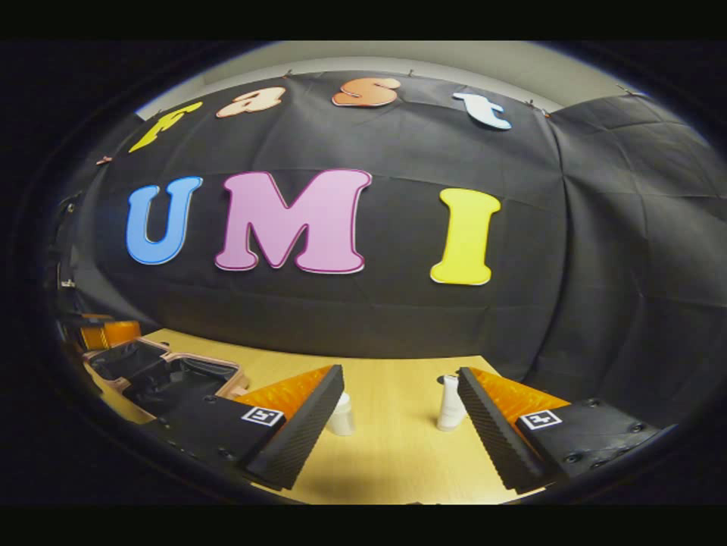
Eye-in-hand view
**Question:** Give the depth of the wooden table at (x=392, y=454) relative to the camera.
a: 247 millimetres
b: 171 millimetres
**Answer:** a

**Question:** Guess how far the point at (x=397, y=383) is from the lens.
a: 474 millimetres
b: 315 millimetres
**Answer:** a

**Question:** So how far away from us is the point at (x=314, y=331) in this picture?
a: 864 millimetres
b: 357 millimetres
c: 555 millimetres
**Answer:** c

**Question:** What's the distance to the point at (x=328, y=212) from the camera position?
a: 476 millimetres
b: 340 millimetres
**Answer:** a

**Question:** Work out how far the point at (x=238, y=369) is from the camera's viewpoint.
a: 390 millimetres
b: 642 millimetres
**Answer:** a

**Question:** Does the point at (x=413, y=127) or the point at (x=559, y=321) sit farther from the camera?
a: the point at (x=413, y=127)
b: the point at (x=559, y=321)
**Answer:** b

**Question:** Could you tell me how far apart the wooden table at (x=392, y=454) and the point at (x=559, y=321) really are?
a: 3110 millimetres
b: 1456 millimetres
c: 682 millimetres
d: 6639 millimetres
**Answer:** c

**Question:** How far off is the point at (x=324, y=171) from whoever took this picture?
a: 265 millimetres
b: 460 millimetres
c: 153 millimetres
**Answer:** b

